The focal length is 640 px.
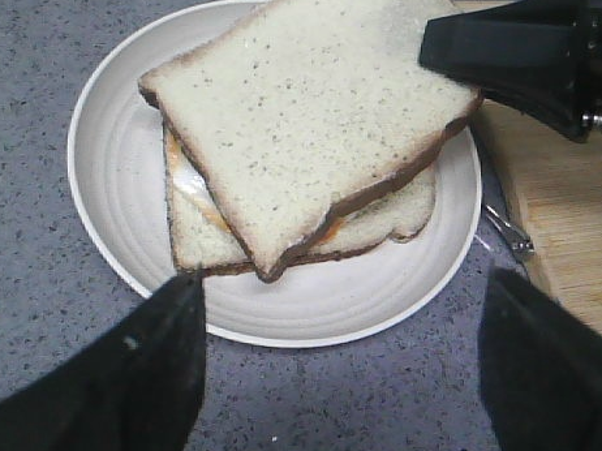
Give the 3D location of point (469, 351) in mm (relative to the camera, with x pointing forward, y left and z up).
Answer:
(299, -78, -58)

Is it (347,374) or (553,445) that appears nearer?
(553,445)

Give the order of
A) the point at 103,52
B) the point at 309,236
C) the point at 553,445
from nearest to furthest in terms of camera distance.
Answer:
the point at 553,445 < the point at 309,236 < the point at 103,52

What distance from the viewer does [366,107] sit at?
27.4 centimetres

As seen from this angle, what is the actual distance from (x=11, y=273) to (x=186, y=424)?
8.00 inches

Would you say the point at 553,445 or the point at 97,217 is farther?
the point at 97,217

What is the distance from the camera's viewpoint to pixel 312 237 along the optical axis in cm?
26.6

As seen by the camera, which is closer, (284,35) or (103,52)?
(284,35)

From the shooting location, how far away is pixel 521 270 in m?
0.32

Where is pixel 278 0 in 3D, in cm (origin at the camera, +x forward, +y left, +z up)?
(29.5, 1.1, 10.6)

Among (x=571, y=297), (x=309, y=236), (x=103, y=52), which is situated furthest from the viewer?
(x=103, y=52)

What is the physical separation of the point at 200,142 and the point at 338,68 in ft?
0.23

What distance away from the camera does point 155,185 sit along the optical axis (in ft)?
1.02

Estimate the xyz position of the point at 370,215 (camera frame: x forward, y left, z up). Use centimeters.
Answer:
(30.6, -3.3, 0.5)

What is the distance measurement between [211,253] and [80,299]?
0.06 meters

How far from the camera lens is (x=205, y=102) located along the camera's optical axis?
0.928 ft

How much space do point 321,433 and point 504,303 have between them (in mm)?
188

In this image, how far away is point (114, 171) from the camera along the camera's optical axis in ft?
1.00

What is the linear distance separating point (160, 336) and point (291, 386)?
0.19 meters

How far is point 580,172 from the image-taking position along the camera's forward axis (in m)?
0.35

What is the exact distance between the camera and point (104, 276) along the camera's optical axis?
29.0cm

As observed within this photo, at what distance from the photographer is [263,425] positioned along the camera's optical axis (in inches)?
10.71

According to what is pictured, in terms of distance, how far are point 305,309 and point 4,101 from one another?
0.596ft
